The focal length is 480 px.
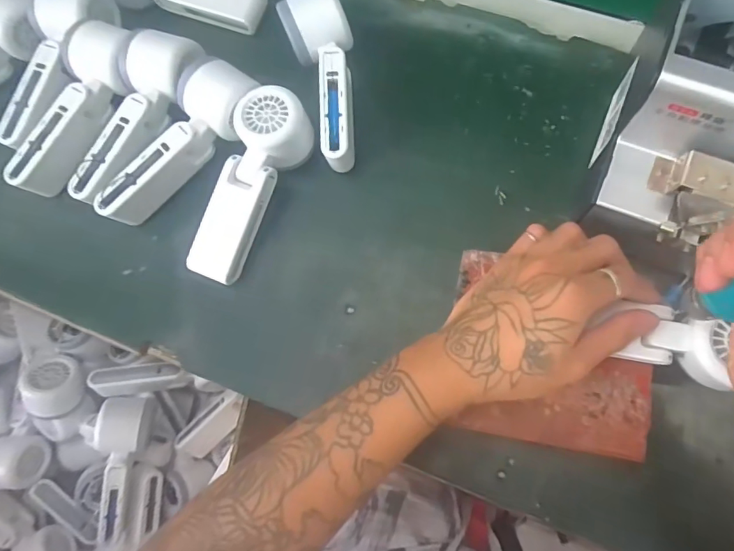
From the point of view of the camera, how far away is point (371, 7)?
1.470ft

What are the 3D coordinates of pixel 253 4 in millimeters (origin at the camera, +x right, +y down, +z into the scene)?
(-109, -266, 466)

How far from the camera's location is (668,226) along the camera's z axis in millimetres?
305

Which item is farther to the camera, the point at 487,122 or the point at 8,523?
the point at 8,523

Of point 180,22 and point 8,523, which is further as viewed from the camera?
point 8,523

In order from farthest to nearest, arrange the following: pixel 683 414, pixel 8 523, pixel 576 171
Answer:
pixel 8 523, pixel 576 171, pixel 683 414

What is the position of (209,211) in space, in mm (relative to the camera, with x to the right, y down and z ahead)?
(-125, -54, 405)

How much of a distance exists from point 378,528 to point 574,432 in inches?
11.06

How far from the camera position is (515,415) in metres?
0.333

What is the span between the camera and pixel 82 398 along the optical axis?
626 mm

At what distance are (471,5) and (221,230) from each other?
0.315 m

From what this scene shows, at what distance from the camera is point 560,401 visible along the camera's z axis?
0.330 metres

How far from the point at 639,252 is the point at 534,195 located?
4.03 inches

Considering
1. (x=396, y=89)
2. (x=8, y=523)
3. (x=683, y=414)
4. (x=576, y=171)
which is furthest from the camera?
(x=8, y=523)

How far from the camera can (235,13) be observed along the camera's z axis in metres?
0.458

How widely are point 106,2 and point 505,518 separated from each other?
69.7cm

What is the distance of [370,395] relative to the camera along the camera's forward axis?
30.8cm

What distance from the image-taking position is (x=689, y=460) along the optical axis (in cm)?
34.6

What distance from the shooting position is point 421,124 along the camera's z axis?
1.418 ft

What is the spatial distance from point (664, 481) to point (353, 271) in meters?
0.291

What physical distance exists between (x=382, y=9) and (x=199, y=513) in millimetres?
437

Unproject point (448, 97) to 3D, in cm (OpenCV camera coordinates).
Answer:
(7.8, -16.9, 43.4)
